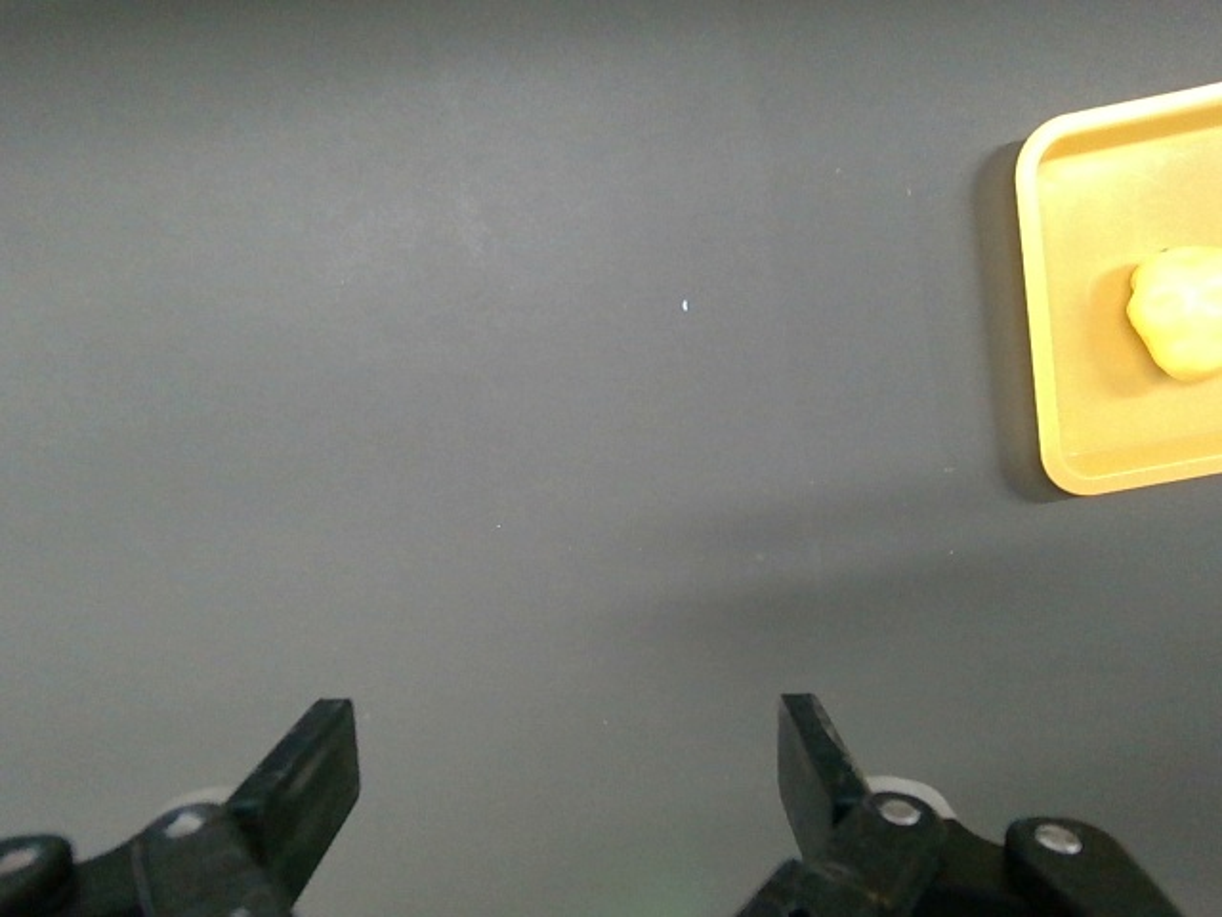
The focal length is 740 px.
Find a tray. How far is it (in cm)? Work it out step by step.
Location: (1117, 182)
Edge pixels: (1118, 104), (1118, 488)
Size in pixels = 488 − 104 = 384 px
Actual size ≈ 26.3 cm
Distance from the camera = focal length × actual size ÷ size in pixels = 740 × 26.3 ÷ 384 = 50.7 cm
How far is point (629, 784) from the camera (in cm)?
60.8
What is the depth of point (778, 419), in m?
0.56
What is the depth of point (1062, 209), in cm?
52.3
